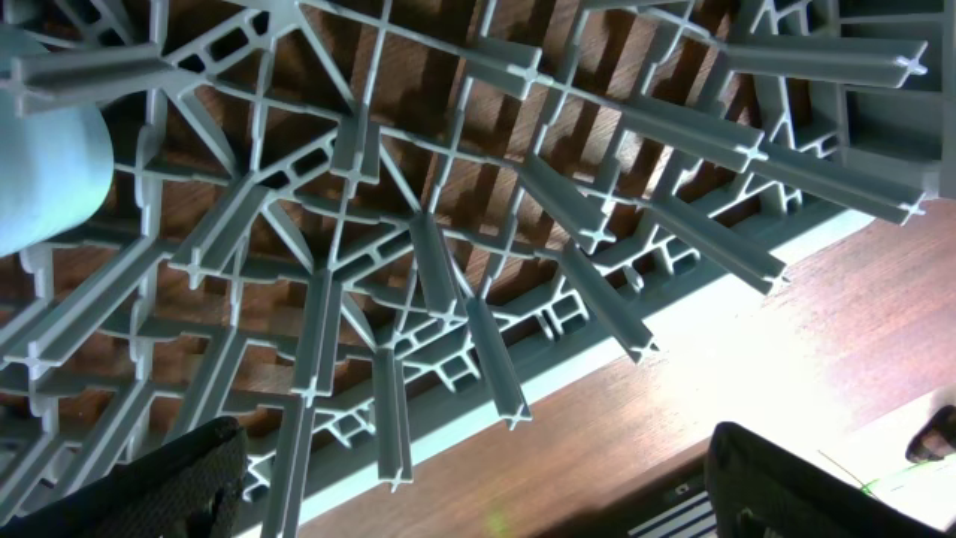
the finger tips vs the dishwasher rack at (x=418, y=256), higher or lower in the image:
lower
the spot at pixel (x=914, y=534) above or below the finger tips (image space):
below
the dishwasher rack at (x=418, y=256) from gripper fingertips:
10.3cm
